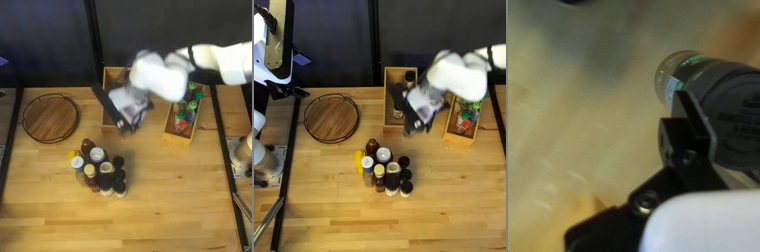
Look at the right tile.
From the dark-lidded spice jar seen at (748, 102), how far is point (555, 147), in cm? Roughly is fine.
~26 centimeters

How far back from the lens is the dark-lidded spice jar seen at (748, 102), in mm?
~146 millimeters

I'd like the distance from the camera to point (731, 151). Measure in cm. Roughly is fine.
~15 centimeters

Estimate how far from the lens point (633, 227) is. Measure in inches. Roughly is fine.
~4 inches

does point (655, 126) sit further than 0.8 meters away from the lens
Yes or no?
no

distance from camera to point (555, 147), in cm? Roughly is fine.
~37 centimeters

